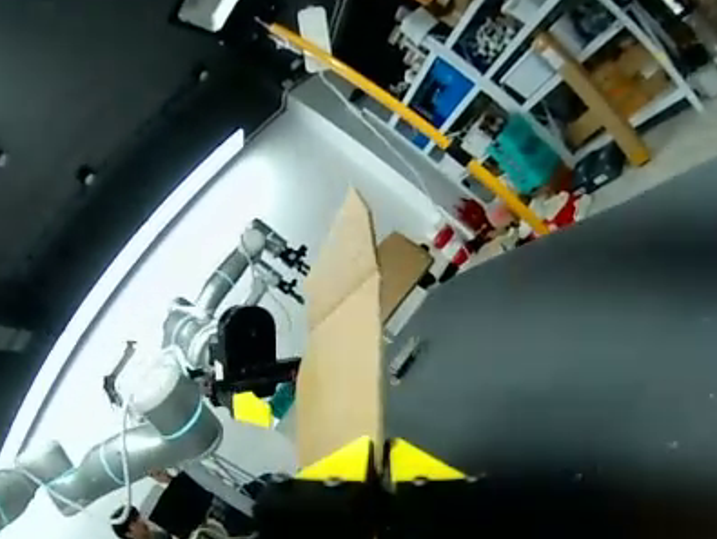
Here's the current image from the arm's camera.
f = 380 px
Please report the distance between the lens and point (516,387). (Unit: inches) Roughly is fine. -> 13 in
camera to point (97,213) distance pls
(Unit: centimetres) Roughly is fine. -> 294 cm
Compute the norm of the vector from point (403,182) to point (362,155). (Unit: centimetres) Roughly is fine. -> 50 cm
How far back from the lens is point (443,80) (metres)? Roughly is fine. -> 2.69 m
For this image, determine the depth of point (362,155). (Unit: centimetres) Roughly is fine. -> 365 cm
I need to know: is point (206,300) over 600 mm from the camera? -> Yes
